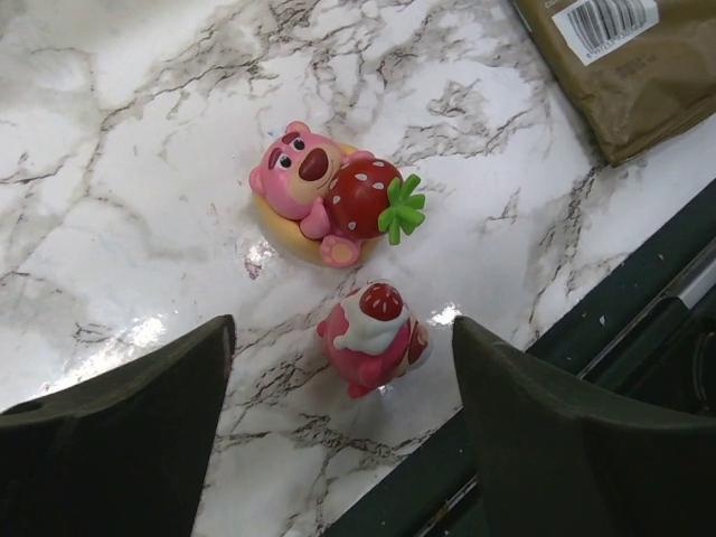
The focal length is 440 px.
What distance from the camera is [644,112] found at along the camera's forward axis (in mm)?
233

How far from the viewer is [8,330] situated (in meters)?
0.168

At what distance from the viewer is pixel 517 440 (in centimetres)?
8.9

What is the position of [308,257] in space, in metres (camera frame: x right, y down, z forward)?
(-0.023, -0.007, 0.188)

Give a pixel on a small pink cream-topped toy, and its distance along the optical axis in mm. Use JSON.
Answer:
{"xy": [373, 336], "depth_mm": 140}

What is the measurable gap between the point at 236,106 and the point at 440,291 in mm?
129

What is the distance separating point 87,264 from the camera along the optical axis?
0.585 feet

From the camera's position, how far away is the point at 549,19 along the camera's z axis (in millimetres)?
231

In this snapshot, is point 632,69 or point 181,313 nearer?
point 181,313

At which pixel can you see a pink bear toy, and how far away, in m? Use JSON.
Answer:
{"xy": [324, 190], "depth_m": 0.168}

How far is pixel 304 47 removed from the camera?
21.4 cm

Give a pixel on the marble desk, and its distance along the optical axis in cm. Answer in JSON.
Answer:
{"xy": [134, 134], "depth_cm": 19.0}

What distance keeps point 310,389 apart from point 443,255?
0.090 meters

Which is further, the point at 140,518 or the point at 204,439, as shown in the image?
the point at 204,439

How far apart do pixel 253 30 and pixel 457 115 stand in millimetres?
109

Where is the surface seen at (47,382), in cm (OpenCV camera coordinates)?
(-12.2, 4.2, 16.9)

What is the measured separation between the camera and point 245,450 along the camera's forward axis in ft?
0.596

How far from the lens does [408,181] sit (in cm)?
15.6

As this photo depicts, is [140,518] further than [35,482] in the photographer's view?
Yes

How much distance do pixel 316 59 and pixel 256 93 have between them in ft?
0.115
